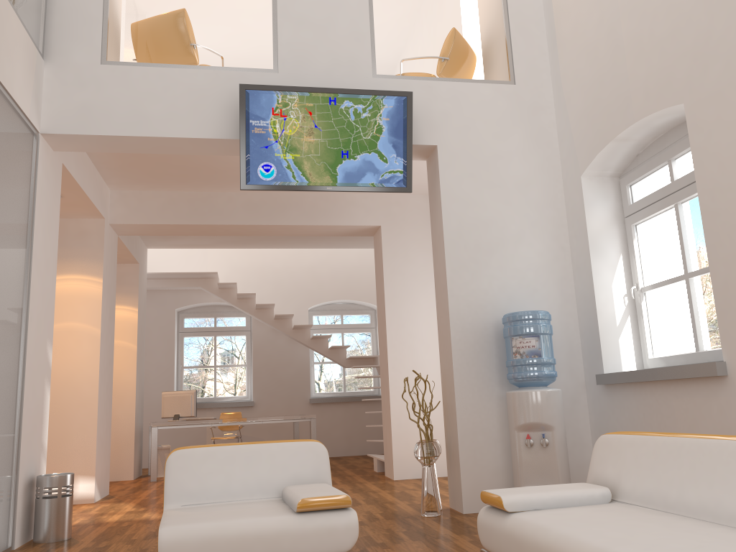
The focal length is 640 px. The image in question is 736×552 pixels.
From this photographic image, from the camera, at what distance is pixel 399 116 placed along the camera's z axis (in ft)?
17.0

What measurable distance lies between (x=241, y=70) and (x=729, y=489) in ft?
14.9

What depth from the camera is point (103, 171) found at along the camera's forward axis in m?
6.74

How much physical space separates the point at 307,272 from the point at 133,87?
6.68 metres

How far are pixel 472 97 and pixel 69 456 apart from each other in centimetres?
530

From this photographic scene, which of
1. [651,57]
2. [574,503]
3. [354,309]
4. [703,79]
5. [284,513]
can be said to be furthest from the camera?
[354,309]

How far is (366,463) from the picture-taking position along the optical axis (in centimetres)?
950

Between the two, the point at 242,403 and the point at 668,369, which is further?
the point at 242,403

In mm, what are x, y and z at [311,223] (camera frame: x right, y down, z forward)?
(-677, -634, 7651)

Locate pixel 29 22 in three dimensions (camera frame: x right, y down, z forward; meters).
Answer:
(-2.50, -1.88, 4.72)

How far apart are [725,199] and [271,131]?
3.20 meters

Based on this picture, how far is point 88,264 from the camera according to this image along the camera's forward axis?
6.91 metres

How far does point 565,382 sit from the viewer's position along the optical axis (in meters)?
5.21

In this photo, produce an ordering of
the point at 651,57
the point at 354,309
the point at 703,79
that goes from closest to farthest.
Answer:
1. the point at 703,79
2. the point at 651,57
3. the point at 354,309

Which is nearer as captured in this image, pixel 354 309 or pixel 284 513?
pixel 284 513

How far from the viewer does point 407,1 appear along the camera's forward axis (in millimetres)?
5704

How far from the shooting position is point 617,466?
9.77 ft

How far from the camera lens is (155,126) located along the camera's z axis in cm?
504

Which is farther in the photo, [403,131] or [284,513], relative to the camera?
[403,131]

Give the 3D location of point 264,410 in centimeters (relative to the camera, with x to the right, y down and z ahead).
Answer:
(-177, 230, 1093)

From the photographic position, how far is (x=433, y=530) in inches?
168

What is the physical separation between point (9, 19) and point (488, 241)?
152 inches

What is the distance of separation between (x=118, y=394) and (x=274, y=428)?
2.98 meters
